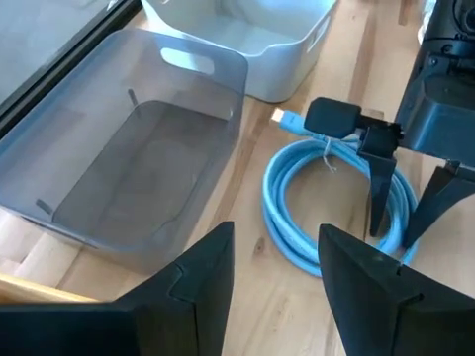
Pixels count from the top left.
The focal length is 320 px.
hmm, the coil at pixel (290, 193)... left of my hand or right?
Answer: Right.
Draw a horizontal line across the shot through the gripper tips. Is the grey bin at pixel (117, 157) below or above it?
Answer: Above.
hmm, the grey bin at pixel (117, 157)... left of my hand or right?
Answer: Left.
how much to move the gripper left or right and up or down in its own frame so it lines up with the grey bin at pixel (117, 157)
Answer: 14.2 centimeters to the left, then 3.1 centimeters down.
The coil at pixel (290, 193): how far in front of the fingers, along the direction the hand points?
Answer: 18.2 centimeters.
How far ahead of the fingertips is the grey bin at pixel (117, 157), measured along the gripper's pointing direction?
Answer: 21.2 centimeters.
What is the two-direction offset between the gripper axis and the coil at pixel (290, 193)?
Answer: 2.9 centimeters to the right, then 5.7 centimeters down.
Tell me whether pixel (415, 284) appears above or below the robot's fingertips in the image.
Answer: Below.
